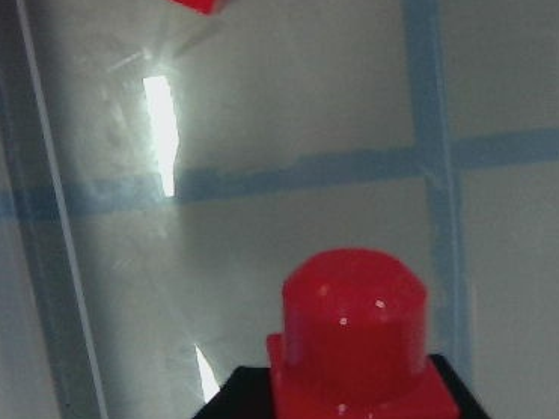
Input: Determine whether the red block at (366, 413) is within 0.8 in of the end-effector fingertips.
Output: No.
